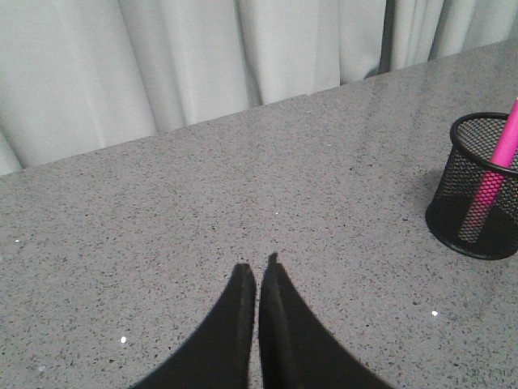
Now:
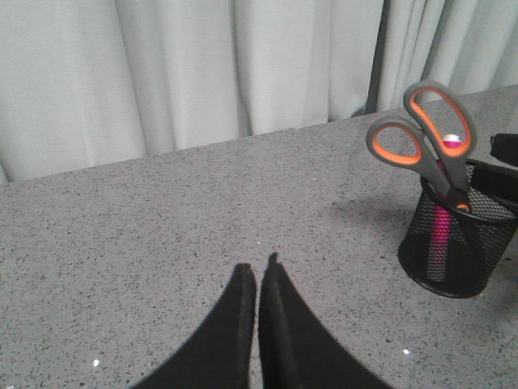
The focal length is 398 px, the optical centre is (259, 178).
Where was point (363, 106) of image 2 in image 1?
[377, 65]
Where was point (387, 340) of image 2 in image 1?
[414, 303]
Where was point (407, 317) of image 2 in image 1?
[434, 278]
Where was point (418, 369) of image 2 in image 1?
[448, 329]
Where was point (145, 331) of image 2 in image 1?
[169, 307]
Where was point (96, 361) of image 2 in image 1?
[123, 338]
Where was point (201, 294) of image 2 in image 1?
[222, 267]
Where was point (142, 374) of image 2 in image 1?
[169, 349]
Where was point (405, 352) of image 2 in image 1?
[434, 313]
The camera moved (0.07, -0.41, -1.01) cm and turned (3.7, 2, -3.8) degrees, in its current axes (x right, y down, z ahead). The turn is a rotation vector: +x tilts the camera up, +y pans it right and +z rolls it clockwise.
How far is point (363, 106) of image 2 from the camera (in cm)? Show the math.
Match in image 1: (377, 65)
Lens distortion: small
With the camera's turn undone = (377, 65) rotated by (-3.7, -2, 3.8) degrees = (367, 101)
Disparity in y = 101 - 106 = -5 px, too small to triangulate
Depth ≈ 68.4 cm
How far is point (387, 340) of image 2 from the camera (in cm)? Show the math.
Match in image 1: (414, 303)
Lens distortion: small
With the camera's turn undone = (414, 303) rotated by (-3.7, -2, 3.8) degrees = (392, 340)
Disparity in x = 392 - 387 = 5 px, too small to triangulate
Depth ≈ 32.1 cm
